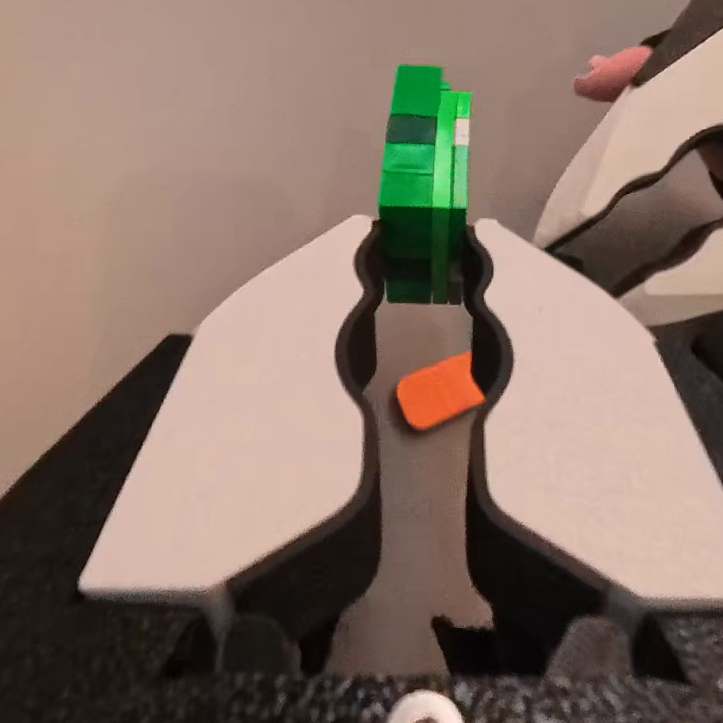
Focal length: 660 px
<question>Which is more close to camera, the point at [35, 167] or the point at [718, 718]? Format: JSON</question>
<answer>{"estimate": "point at [718, 718]"}</answer>
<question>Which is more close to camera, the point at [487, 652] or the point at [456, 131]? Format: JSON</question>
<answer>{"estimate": "point at [456, 131]"}</answer>
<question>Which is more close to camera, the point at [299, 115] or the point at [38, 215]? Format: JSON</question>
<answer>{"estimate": "point at [38, 215]"}</answer>
